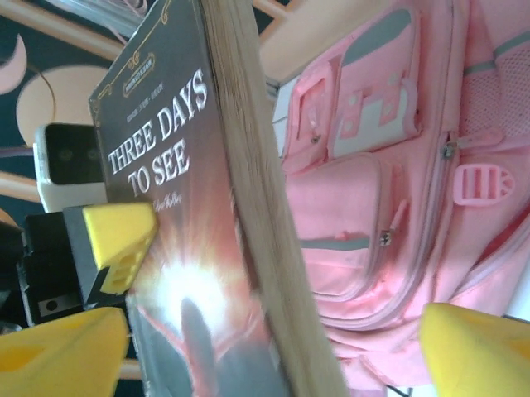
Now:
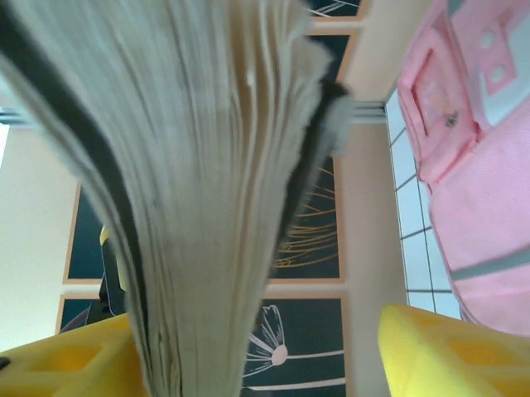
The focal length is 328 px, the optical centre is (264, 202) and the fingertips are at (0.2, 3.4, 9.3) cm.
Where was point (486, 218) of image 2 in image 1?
[309, 213]
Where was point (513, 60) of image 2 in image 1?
[359, 123]
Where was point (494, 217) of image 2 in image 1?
[313, 214]
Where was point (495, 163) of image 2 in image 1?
[326, 181]
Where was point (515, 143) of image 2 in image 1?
[339, 175]
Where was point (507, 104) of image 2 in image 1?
[345, 149]
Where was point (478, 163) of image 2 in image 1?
[317, 176]
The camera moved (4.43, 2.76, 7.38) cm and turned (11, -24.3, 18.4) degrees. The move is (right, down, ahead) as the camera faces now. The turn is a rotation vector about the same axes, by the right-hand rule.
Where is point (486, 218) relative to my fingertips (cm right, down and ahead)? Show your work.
Match in image 1: (309, 213)
Lens distortion: small
Without the rotation = (309, 213) rotated by (-11, 24.3, -18.4) degrees = (484, 241)
Shift in y = 241 - 218 = 23 px
Pixels from centre = 241 - 202 = 39 px
Depth = (focal length * move down - pixels from centre * move ahead) / shift = (328 * 2.76 - 39 * 7.38) / 23 = (905.28 - 287.82) / 23 = 617.46 / 23 = 26.8 cm
Right of the camera ~ 18.3 cm
Down from the camera ~ 1.4 cm
From the fingertips = (right, down, depth) - fingertips = (18.3, 1.4, 26.8) - (0.2, 3.4, 9.3) = (18.1, -2.0, 17.5) cm
Would closing now pinch that exact spot? no
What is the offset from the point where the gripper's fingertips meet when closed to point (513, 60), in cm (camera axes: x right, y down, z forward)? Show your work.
Match in image 1: (359, 123)
Lens distortion: small
Without the rotation = (359, 123) rotated by (-11, 24.3, -18.4) degrees = (503, 121)
Shift in y = 121 - 60 = 61 px
Pixels from centre = 121 - 202 = -81 px
Depth = (focal length * move down - pixels from centre * move ahead) / shift = (328 * 2.76 - (-81) * 7.38) / 61 = (905.28 - (-597.78)) / 61 = 1503.06 / 61 = 24.6 cm
Right of the camera = (x - centre x) * depth / focal length = (513 - 264) * 24.6 / 328 = 18.7 cm
Down from the camera = (y - centre y) * depth / focal length = (60 - 202) * 24.6 / 328 = -10.7 cm
From the fingertips = (right, down, depth) - fingertips = (18.7, -10.7, 24.6) - (0.2, 3.4, 9.3) = (18.5, -14.1, 15.3) cm
Would closing now pinch that exact spot? no
